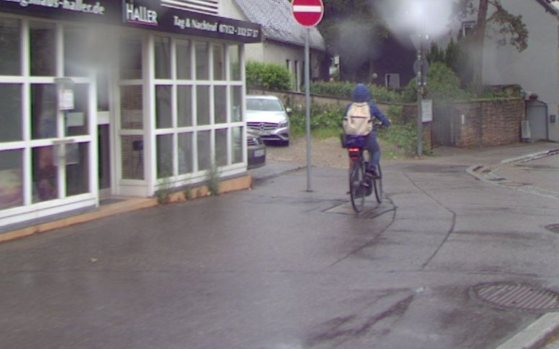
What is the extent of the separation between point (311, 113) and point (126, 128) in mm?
16497

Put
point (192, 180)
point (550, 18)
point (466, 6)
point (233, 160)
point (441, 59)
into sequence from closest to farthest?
point (192, 180) → point (233, 160) → point (466, 6) → point (441, 59) → point (550, 18)

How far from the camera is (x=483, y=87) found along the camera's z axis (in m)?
34.3

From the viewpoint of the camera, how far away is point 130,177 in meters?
10.5

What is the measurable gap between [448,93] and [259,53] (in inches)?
377

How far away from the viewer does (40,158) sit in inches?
342

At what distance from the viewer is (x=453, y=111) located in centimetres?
2926

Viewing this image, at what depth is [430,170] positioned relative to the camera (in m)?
17.0

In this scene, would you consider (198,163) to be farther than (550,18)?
No

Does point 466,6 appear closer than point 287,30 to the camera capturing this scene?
Yes

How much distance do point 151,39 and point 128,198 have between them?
8.63ft

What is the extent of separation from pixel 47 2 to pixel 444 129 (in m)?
25.1

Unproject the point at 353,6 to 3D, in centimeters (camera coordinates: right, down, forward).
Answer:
(392, -858, 3702)

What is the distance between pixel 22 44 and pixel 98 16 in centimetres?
108

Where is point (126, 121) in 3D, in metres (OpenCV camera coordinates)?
(-2.22, -0.75, 10.38)

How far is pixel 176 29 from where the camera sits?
959 cm

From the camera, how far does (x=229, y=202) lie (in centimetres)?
1001

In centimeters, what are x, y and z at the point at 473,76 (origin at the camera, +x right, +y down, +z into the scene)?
(999, -485, 3640)

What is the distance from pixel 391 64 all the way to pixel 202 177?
33.3m

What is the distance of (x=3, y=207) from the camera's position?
7.91 meters

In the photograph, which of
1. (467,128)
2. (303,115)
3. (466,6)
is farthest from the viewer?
(466,6)

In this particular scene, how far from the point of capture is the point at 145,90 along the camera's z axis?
9592 mm

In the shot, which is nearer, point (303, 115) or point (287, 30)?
point (303, 115)
